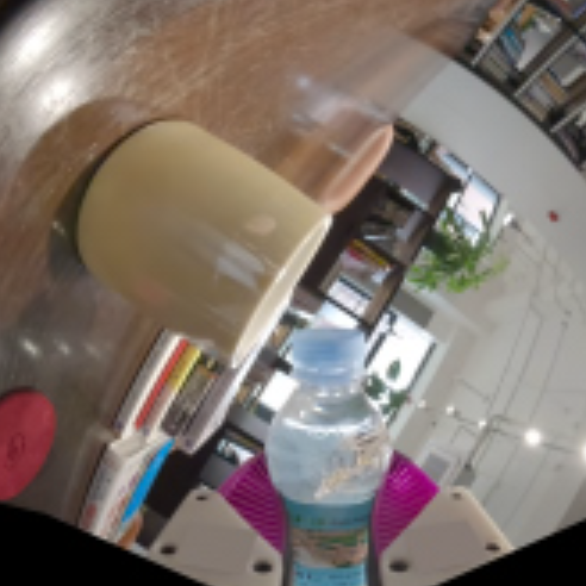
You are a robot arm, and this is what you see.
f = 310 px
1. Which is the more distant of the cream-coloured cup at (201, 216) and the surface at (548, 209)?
Between the surface at (548, 209) and the cream-coloured cup at (201, 216), the one that lies farther from the camera is the surface at (548, 209).
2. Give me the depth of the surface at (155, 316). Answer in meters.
The z-distance from the camera to the surface at (155, 316) is 0.117 meters.
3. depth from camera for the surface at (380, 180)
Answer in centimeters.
The distance from the camera to the surface at (380, 180) is 162.4 centimeters.
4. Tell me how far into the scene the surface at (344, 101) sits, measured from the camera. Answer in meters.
Seen from the camera, the surface at (344, 101) lies at a depth of 0.329 meters.
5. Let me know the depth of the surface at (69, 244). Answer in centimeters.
Looking through the camera, the surface at (69, 244) is about 10.9 centimeters away.
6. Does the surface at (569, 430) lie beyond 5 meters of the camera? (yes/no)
No
